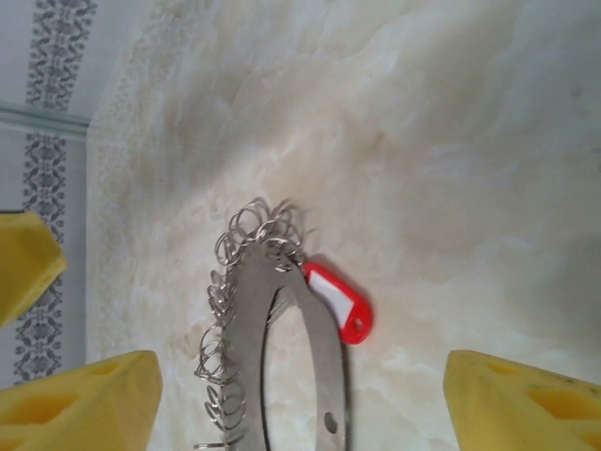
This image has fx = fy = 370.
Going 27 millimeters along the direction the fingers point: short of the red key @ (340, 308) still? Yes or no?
Yes.

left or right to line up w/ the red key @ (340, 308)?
Right.

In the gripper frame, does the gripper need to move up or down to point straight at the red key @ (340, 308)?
Down.

